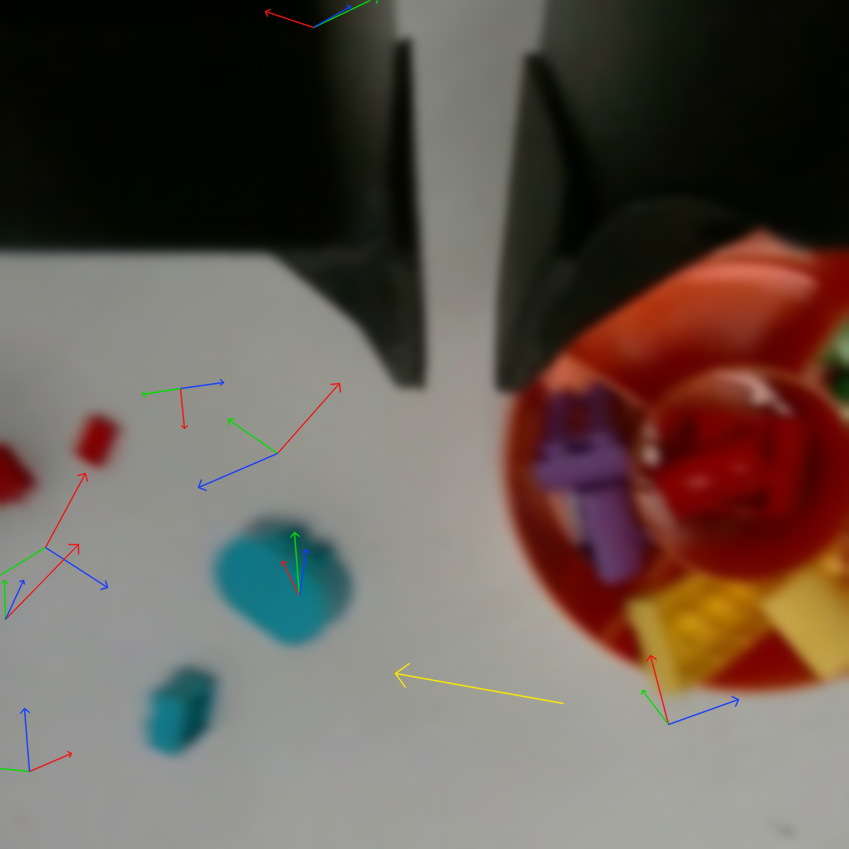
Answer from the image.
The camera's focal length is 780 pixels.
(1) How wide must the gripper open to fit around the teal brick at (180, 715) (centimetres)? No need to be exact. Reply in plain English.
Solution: Around 3cm, I'd say.
